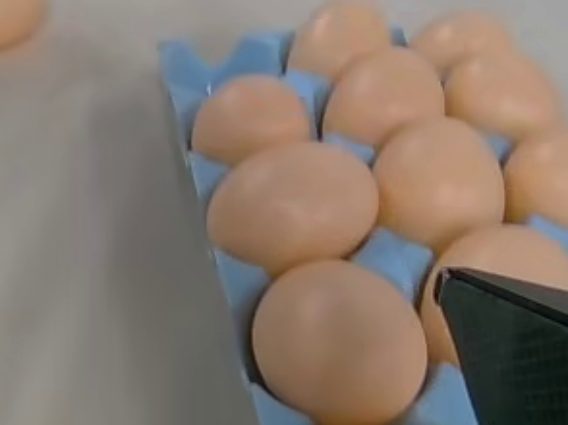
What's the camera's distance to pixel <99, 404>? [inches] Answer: about 8.3 in
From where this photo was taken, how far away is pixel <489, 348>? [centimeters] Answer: about 9.6 cm
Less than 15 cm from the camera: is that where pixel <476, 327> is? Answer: yes
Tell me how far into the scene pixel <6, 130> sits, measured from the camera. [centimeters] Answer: about 30.7 cm
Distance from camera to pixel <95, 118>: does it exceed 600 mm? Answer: no
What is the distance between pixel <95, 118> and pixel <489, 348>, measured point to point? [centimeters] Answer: about 25.3 cm
